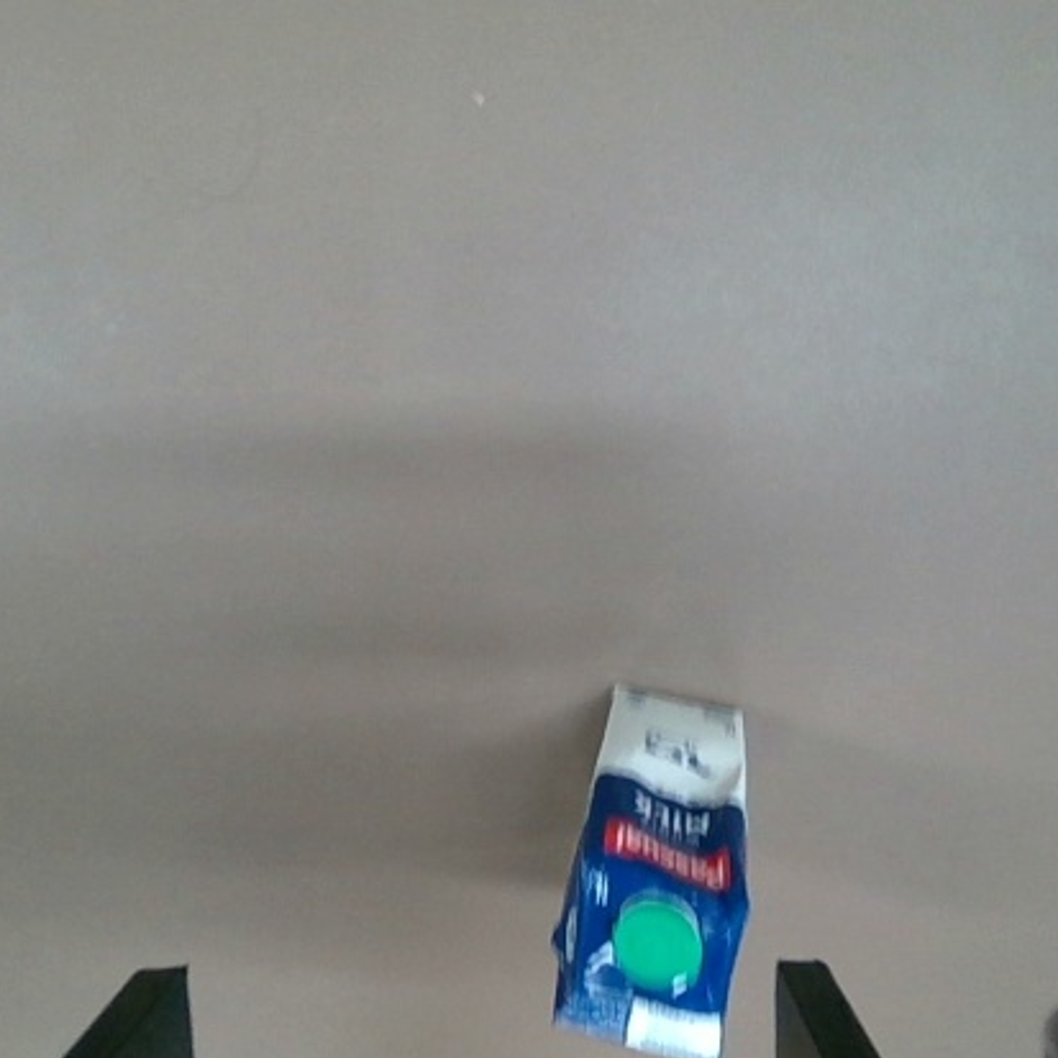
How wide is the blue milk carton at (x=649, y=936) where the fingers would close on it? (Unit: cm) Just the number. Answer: 6.9
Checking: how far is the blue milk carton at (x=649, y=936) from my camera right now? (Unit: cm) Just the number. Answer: 38.5
